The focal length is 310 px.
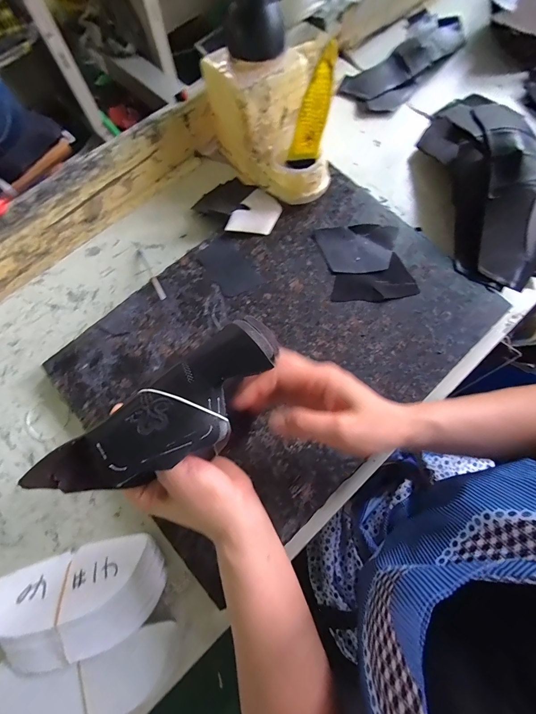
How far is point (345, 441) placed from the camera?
241 millimetres

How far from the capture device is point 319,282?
0.423 m

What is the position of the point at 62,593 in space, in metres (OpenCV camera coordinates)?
(-0.209, 0.241, 0.318)

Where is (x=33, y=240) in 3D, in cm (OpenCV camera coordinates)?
(-33.5, -16.7, 44.6)

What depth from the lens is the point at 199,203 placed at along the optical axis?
18.71 inches

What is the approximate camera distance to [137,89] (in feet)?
4.222

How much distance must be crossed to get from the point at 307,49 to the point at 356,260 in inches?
15.37

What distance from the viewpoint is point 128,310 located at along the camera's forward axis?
41.4 centimetres

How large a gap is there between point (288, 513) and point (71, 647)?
9.32 inches

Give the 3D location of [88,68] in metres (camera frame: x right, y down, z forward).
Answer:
(-0.775, -1.242, 1.346)

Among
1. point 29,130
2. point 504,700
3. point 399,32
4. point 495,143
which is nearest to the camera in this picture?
point 504,700

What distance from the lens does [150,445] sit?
22.6 centimetres

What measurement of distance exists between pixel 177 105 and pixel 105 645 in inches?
25.84

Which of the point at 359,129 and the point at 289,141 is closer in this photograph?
the point at 289,141

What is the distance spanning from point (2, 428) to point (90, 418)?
0.128 m

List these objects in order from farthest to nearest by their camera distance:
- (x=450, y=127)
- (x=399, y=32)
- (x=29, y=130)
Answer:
(x=29, y=130) → (x=399, y=32) → (x=450, y=127)

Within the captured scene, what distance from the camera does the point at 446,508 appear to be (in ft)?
0.951

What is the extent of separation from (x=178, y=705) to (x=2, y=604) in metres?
1.073

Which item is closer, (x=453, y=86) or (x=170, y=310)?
(x=170, y=310)

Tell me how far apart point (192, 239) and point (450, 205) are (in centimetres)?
38.3

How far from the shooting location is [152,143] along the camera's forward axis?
0.458 m

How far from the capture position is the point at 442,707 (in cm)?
17.1

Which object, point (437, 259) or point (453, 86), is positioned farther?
point (453, 86)
